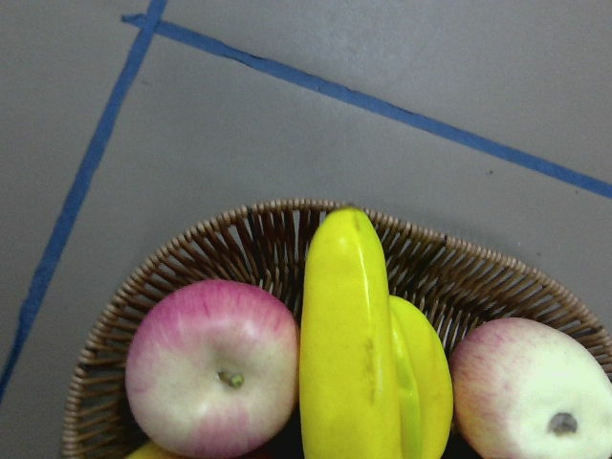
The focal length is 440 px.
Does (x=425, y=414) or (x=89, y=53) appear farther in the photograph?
(x=89, y=53)

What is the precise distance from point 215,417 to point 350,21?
253mm

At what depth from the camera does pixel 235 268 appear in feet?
0.833

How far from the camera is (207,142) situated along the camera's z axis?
0.276 metres

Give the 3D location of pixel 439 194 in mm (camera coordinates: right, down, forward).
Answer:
(88, -22, 293)

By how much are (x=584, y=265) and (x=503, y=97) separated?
0.129 m

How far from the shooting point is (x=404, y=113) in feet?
0.968

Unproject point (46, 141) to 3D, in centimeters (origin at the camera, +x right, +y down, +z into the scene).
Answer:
(-15.6, -5.2, 26.4)

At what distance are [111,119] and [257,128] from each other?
8.9cm

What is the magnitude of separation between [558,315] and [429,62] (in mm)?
180

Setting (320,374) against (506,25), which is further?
(506,25)

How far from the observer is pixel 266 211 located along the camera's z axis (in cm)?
23.2

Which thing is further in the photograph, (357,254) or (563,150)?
(563,150)

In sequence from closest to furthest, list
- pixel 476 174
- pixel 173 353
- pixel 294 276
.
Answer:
1. pixel 173 353
2. pixel 294 276
3. pixel 476 174

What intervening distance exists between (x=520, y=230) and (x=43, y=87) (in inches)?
12.49

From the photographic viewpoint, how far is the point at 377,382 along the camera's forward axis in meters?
0.179

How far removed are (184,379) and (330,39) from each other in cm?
22.7

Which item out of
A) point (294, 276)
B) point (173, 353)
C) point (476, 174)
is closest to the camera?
point (173, 353)

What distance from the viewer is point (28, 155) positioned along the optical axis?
0.858 ft

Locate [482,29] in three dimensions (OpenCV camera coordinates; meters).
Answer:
(0.122, -0.139, 0.308)

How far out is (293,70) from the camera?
0.287 metres

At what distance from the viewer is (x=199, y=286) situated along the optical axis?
0.205 m

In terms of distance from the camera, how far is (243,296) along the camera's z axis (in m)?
0.203
